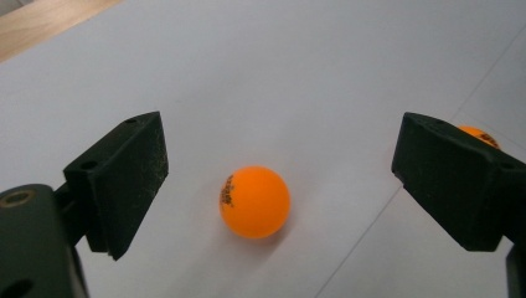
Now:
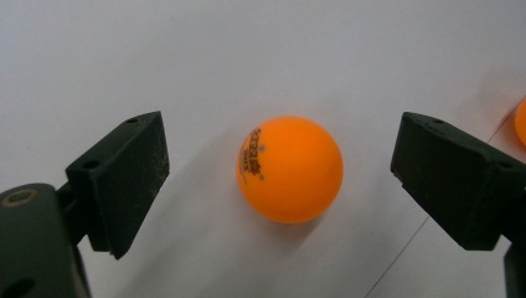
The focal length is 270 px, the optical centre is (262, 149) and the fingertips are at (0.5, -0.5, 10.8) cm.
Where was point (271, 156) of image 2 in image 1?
[239, 191]
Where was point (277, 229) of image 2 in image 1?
[250, 247]
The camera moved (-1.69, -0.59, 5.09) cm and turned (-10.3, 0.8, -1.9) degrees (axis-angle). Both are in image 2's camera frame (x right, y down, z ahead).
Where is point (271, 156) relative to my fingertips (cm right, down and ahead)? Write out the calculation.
Match in image 1: (239, 191)
Lens distortion: small
Corrected for the turn = (239, 191) rotated by (10.3, -0.8, 1.9) degrees = (235, 141)
Disparity in x = 235 − 271 = -36 px
Pixels from centre = 235 − 262 = -27 px
Depth = (focal length × move right − pixels from centre × move ahead) ÷ disparity = (270 × (-1.69) − (-27) × 5.09) ÷ (-36) = (-456.3 − (-137.43)) ÷ (-36) = -318.87 ÷ (-36) = 8.9 cm
Right of the camera = (x − centre x) × depth ÷ focal length = (271 − 262) × 8.9 ÷ 270 = 0.3 cm
Down from the camera = (y − centre y) × depth ÷ focal length = (156 − 149) × 8.9 ÷ 270 = 0.2 cm
Offset = (right, down, depth) − fingertips = (0.3, 0.2, 8.9) − (0.5, -0.5, 10.8) = (-0.2, 0.7, -1.9) cm
If I closed now, would that point be between the fingertips? yes
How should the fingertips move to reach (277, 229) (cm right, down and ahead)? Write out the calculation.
Match in image 1: (250, 247)
Lens distortion: small
Corrected for the turn = (250, 247) rotated by (10.3, -0.8, 1.9) degrees = (245, 194)
Disparity in y = 194 − 229 = -35 px
Pixels from centre = 194 − 149 = 45 px
Depth = (focal length × move down − pixels from centre × move ahead) ÷ disparity = (270 × (-0.59) − 45 × 5.09) ÷ (-35) = (-159.3 − 229.05) ÷ (-35) = -388.35 ÷ (-35) = 11.1 cm
Right of the camera = (x − centre x) × depth ÷ focal length = (277 − 262) × 11.1 ÷ 270 = 0.6 cm
Down from the camera = (y − centre y) × depth ÷ focal length = (229 − 149) × 11.1 ÷ 270 = 3.3 cm
Offset = (right, down, depth) − fingertips = (0.6, 3.3, 11.1) − (0.5, -0.5, 10.8) = (0.1, 3.8, 0.3) cm
If I closed now, would that point be between the fingertips? no
